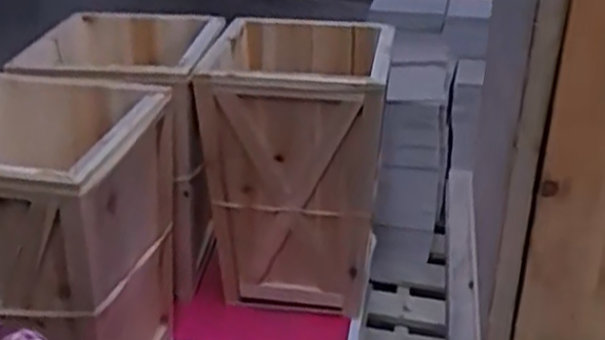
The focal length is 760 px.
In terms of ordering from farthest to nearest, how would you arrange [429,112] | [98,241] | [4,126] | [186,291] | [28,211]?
[429,112], [186,291], [4,126], [98,241], [28,211]

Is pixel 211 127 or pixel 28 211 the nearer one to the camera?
pixel 28 211

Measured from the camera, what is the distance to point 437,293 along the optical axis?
1722 millimetres

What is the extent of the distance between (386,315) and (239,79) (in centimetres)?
91.0

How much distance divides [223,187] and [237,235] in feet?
0.282

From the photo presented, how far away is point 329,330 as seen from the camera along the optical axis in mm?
1138

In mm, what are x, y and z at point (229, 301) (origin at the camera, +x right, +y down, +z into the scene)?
(-110, 198, 1149)

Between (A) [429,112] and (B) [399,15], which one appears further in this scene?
(B) [399,15]

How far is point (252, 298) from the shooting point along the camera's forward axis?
114.0cm

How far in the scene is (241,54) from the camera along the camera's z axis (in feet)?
3.767

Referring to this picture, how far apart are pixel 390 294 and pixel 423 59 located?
0.565m

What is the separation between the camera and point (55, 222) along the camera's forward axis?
73.5 centimetres

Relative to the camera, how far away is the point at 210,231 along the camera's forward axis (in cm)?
111.5

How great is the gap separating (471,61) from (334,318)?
903 mm

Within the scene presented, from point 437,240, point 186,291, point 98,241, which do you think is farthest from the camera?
point 437,240

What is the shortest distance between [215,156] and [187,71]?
126 mm

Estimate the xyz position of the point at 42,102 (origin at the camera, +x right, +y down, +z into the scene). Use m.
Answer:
(-0.327, -0.085, 0.951)

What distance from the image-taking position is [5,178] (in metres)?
0.729

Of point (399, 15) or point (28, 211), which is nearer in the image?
point (28, 211)

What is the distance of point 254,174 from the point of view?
3.411 feet

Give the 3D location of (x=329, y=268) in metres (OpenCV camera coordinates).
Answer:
(0.038, 0.141, 1.088)

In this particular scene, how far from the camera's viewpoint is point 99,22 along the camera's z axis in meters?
1.177

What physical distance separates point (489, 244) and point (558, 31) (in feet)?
1.560
